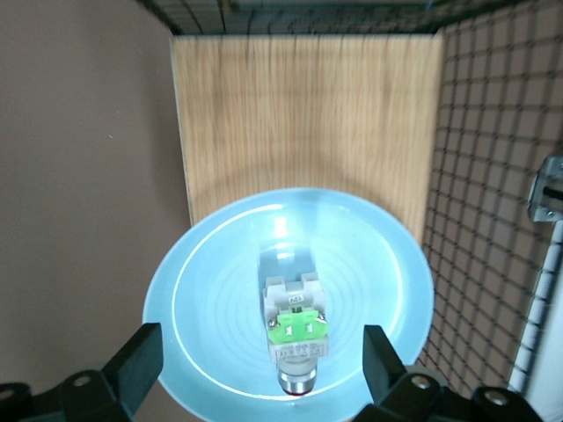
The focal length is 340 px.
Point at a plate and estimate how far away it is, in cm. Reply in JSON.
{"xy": [370, 264], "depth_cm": 21.9}
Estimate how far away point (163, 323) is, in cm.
20.7
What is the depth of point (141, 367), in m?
0.128
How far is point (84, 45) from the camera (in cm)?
30.4
